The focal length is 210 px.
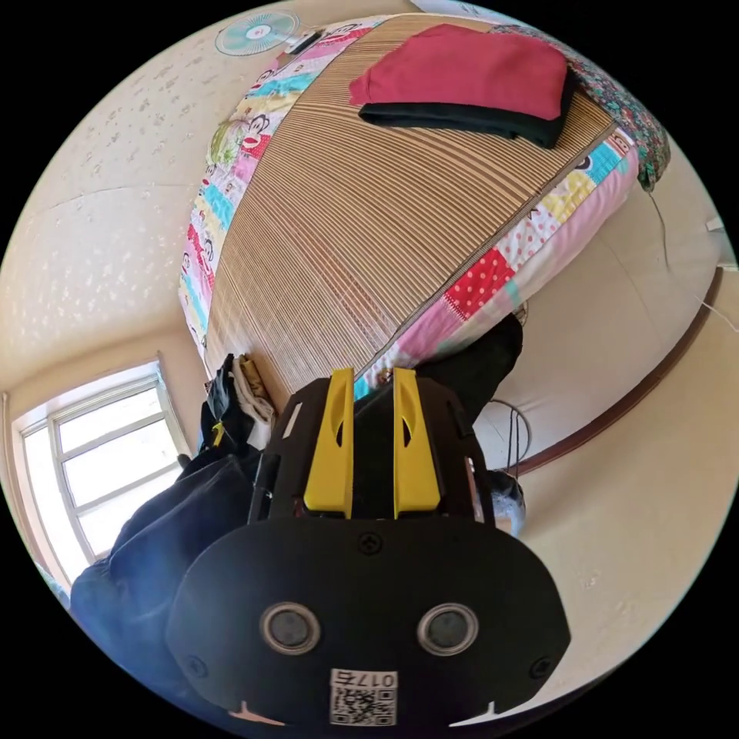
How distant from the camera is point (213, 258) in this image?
777 mm

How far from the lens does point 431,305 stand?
0.327 metres

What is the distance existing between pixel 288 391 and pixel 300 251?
40.4 cm

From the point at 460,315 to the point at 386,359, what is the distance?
15.7 centimetres

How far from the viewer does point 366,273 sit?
0.380 m

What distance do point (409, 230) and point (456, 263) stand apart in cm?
10.2

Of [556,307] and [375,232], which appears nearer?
[375,232]

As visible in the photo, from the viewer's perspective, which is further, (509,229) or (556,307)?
(556,307)

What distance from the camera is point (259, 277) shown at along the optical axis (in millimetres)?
584

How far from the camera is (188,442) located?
128.8 centimetres

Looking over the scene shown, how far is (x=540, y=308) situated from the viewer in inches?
25.23

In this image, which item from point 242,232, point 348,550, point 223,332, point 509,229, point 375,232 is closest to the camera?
point 348,550

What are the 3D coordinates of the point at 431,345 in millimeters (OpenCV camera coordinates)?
(108, -58, 361)

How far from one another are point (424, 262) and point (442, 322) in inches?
4.02

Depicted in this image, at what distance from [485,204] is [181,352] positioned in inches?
89.53

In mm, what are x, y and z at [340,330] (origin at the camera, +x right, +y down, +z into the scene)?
(-62, -103, 452)

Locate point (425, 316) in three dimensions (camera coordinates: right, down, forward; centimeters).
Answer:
(9.2, -10.2, 33.9)

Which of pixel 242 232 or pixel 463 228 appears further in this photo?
pixel 242 232

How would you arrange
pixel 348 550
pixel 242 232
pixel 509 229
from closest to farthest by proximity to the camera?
1. pixel 348 550
2. pixel 509 229
3. pixel 242 232

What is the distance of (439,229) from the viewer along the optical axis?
0.945 feet

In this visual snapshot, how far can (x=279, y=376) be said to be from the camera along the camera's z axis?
0.649 meters

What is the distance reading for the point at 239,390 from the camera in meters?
0.676

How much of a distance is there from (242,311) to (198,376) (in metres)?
1.314
